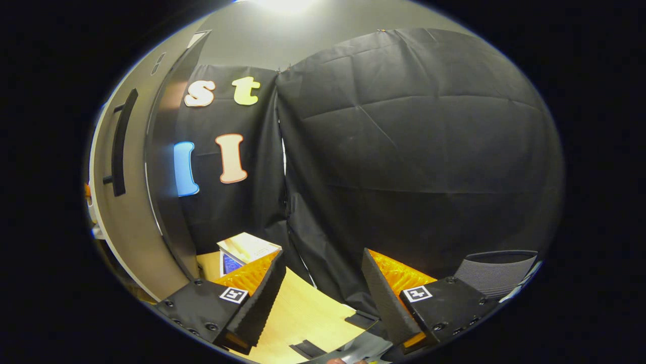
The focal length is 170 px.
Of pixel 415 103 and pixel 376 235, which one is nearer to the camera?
pixel 415 103

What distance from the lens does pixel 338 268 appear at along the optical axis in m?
0.838

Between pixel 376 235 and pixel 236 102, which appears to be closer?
pixel 376 235

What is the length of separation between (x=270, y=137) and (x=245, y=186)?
383mm

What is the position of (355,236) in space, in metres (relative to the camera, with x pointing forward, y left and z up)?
(0.709, -0.152, -0.273)

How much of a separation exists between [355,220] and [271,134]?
77.1 cm

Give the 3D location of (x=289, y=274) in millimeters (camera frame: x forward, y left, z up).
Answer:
(536, 135, -398)

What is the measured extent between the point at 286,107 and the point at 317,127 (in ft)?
1.126

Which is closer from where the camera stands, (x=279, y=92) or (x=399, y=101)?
(x=399, y=101)

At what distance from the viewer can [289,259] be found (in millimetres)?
978

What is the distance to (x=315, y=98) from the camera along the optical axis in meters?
0.680

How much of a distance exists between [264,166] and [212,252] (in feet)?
2.207

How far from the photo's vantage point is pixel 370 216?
62.5 centimetres

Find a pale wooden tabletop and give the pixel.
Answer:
[298, 313]

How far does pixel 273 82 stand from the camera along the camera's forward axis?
89.6 centimetres

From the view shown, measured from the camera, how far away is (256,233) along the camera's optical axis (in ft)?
3.046

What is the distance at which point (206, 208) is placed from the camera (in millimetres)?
668

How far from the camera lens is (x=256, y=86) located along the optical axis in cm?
81.7
